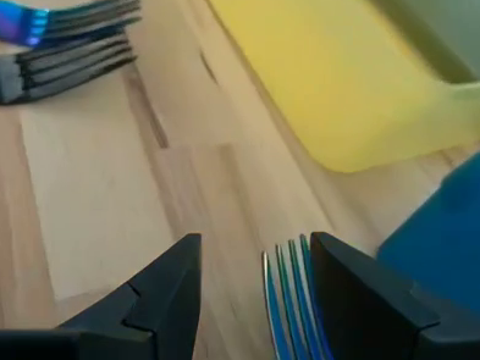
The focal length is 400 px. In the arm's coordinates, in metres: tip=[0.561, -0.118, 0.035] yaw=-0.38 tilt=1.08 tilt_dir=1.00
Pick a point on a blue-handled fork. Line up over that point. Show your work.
Blue-handled fork: at (290, 311)
Where the gripper would land: (219, 293)
Error right in the image ≈ 0.024 m
Error up in the image ≈ -0.006 m
Image right, in the arm's axes = (cos(yaw), sin(yaw)) = (cos(-0.38), sin(-0.38)) = (0.929, -0.371)
Image up, in the arm's axes = (-sin(yaw), cos(yaw)) = (0.371, 0.929)
Move = error right · image right + error up · image up = 0.024 · (0.929, -0.371) + (-0.006) · (0.371, 0.929) = (0.020, -0.014) m
Goal = tip + move = (0.561, -0.118) + (0.020, -0.014) = (0.581, -0.132) m
Length of the move = √(0.020² + (-0.014)²) = 0.024 m
Lined up already (within 0.02 m)? 0.024 ≥ 0.02, so no
